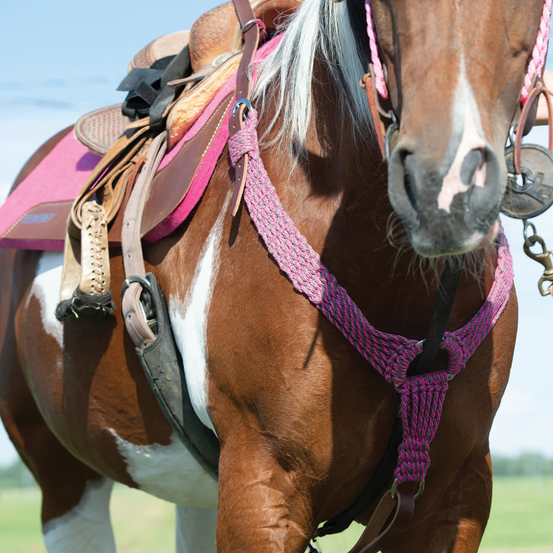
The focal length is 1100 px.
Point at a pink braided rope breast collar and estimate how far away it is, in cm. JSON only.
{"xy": [355, 322], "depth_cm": 166.7}
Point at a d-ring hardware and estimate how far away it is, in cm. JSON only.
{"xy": [416, 495], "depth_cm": 175.1}
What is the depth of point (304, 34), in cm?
176.7
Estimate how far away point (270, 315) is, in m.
1.722
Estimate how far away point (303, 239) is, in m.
1.717
